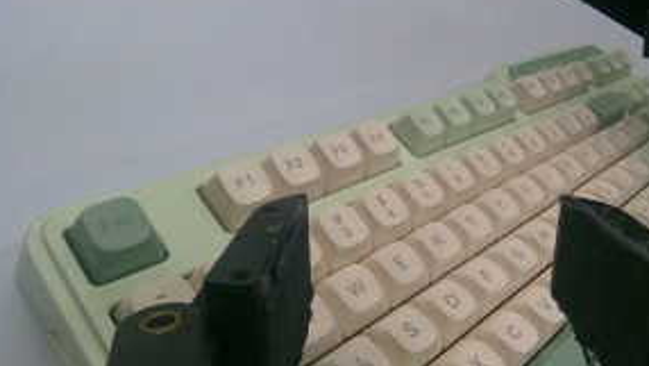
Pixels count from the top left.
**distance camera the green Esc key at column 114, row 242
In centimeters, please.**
12.2 cm

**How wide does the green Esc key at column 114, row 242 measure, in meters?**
0.020 m

